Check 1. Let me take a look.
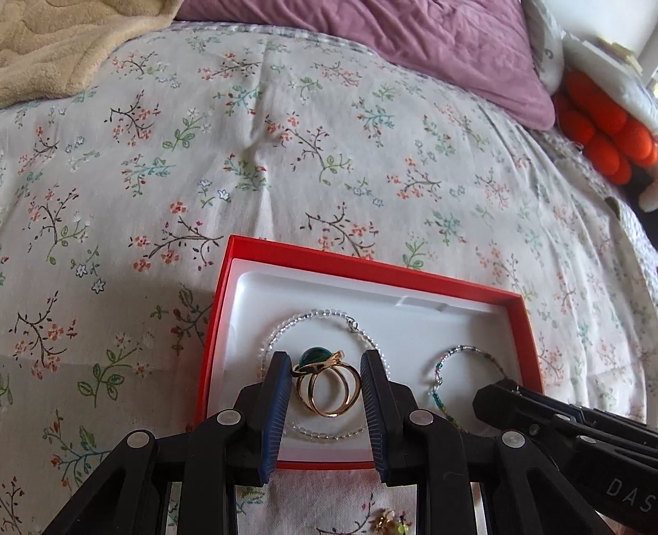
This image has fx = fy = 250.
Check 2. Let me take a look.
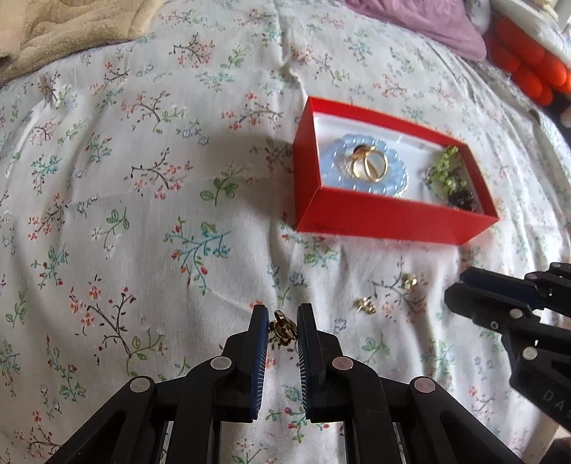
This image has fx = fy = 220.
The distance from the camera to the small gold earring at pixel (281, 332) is 13.3 cm.
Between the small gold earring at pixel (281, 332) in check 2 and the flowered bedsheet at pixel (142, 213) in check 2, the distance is 14.3 cm.
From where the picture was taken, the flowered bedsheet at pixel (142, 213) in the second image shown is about 18.5 cm away.
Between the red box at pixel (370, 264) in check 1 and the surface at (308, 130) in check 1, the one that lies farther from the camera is the surface at (308, 130) in check 1.
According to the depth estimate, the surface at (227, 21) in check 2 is 27.3 cm from the camera.
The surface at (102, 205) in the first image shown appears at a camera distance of 16.9 cm.
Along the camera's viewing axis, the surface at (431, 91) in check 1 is 32.2 cm out.
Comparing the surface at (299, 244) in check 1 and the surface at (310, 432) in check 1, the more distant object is the surface at (299, 244) in check 1.
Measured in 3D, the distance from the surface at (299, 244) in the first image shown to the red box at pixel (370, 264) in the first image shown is 6.7 cm.
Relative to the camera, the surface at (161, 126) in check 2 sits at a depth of 21.9 cm.
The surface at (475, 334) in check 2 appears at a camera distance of 20.9 cm.
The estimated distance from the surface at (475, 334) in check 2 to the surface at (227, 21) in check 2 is 51.8 cm.
